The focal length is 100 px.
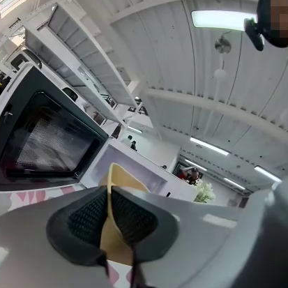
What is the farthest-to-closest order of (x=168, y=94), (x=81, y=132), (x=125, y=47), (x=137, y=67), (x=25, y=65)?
(x=168, y=94)
(x=137, y=67)
(x=125, y=47)
(x=81, y=132)
(x=25, y=65)

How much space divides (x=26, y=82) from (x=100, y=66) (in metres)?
1.54

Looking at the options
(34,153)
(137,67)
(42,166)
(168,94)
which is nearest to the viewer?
(34,153)

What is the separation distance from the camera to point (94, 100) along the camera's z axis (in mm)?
1312

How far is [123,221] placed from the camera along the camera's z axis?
0.09 m

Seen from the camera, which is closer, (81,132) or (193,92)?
(81,132)

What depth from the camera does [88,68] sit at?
1292 mm

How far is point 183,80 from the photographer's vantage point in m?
2.07

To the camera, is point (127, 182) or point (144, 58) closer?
point (127, 182)

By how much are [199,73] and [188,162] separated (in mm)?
3735

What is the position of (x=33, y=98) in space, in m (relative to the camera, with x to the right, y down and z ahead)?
(-0.156, -0.067, 0.090)

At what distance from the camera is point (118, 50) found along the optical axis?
63.30 inches

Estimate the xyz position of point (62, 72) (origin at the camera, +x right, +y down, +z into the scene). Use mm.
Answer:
(-954, -903, 870)

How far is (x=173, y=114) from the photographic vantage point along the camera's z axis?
11.227 feet

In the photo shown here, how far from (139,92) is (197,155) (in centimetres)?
386.9

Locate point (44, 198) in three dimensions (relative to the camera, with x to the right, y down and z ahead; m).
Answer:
(-0.246, 0.155, 0.182)

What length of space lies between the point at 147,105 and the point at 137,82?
3.329 feet

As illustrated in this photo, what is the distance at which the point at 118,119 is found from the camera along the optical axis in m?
1.65

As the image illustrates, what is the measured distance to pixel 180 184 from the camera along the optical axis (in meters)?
0.40

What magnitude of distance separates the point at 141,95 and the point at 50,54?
2.48 m

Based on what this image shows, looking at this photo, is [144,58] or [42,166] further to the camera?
[144,58]

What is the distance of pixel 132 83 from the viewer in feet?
7.70

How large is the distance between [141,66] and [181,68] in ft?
3.06
